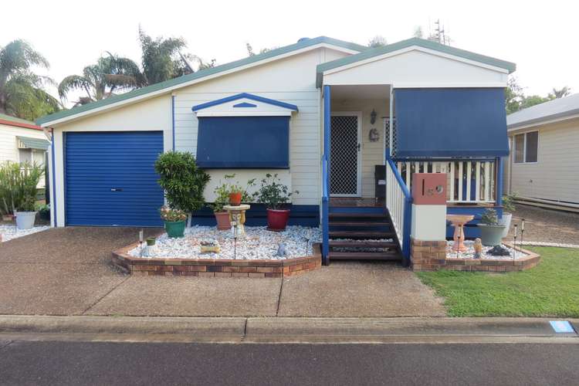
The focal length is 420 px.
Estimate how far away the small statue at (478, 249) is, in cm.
618.8
